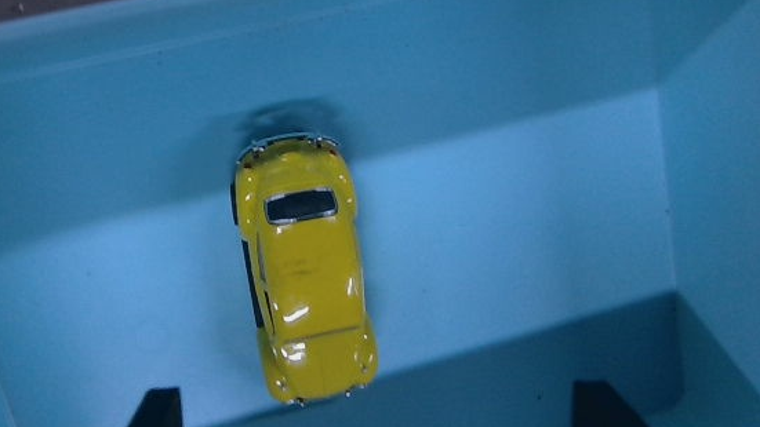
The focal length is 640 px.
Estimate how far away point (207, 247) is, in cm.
25.3
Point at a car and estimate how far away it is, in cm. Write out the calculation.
Position in the image: (293, 196)
Edge pixels: (281, 135), (330, 397)
Size in pixels = √((330 - 281)² + (397 - 135)²) = 267 px
True size ≈ 9.9 cm
Distance = focal length × true size / size in pixels = 640 × 9.9 / 267 = 23.7 cm
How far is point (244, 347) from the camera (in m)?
0.266
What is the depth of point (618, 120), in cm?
27.0
